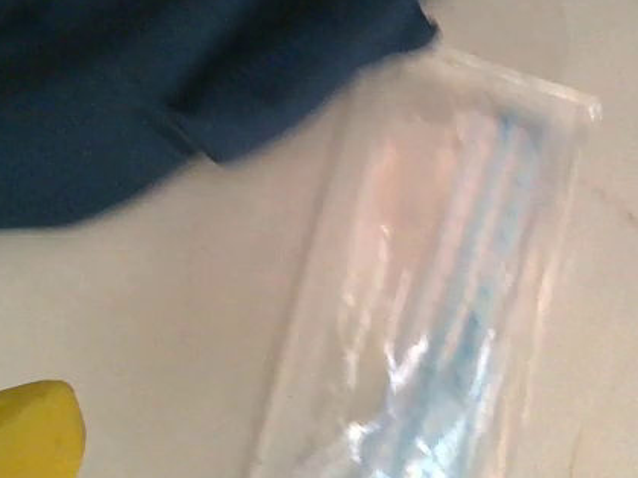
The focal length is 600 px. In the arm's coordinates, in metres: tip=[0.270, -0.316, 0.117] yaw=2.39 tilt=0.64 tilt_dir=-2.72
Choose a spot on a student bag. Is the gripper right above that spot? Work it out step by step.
Student bag: at (113, 6)
Going straight down, the gripper lands at: (297, 340)
Gap right in the picture ≈ -0.049 m
Gap up in the picture ≈ 0.082 m
Picture right, in the arm's axes = (cos(yaw), sin(yaw)) = (cos(2.39), sin(2.39)) = (-0.731, 0.683)
Picture up, in the arm's axes = (-sin(yaw), cos(yaw)) = (-0.683, -0.731)
Move = gap right × picture right + gap up × picture up = -0.049 × (-0.731, 0.683) + 0.082 × (-0.683, -0.731) = (-0.020, -0.093) m
New position = tip + move = (0.270, -0.316) + (-0.020, -0.093) = (0.250, -0.409) m
Distance to move = √((-0.020)² + (-0.093)²) = 0.095 m
Lined up (within 0.02 m)? 0.095 ≥ 0.02, so no
